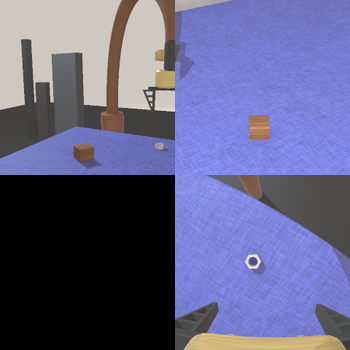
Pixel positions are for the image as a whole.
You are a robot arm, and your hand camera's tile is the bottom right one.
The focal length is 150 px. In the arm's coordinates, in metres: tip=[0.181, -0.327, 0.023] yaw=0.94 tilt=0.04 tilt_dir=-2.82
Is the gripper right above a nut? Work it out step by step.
Nut: at (249, 264)
Going straight down, the gripper lands at: (269, 280)
Offset right in the picture ~ -0.027 m
Offset up in the picture ~ 0.024 m
Picture right, in the arm's axes = (cos(yaw), sin(yaw)) = (cos(0.94), sin(0.94)) = (0.590, 0.808)
Picture up, in the arm's axes = (-sin(yaw), cos(yaw)) = (-0.808, 0.590)
Move = offset right * picture right + offset up * picture up = -0.027 * (0.590, 0.808) + 0.024 * (-0.808, 0.590) = (-0.035, -0.008) m
Target = tip + move = (0.181, -0.327) + (-0.035, -0.008) = (0.146, -0.335) m
Length of the move = sqrt((-0.035)**2 + (-0.008)**2) = 0.036 m
Lined up (within 0.02 m)? 0.036 >= 0.02, so no
